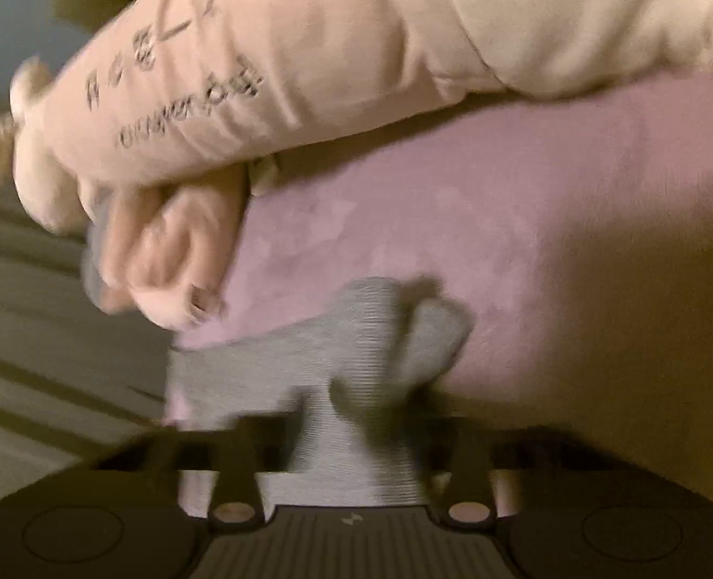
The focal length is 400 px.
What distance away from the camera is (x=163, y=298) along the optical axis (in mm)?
454

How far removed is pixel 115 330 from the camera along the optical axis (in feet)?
4.12

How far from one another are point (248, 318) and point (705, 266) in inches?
14.79

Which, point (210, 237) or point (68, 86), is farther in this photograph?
point (210, 237)

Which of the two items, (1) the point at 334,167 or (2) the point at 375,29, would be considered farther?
(1) the point at 334,167

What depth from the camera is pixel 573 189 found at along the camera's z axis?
159mm

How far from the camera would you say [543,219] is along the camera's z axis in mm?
168

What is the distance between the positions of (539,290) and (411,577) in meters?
0.14

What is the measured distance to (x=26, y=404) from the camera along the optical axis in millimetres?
935

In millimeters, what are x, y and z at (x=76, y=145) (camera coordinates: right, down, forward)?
(-237, -127, 267)

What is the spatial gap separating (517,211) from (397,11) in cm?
10.7

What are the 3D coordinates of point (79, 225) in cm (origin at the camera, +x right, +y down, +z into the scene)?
(-34.7, -8.6, 41.9)

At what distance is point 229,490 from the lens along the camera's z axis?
0.207ft

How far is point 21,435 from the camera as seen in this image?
2.905 ft

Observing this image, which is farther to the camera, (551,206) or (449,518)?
(551,206)

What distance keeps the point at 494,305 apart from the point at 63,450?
4.576ft

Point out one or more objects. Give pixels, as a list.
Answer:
- bunched cuffs (380, 346)

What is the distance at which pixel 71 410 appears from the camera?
1.05m
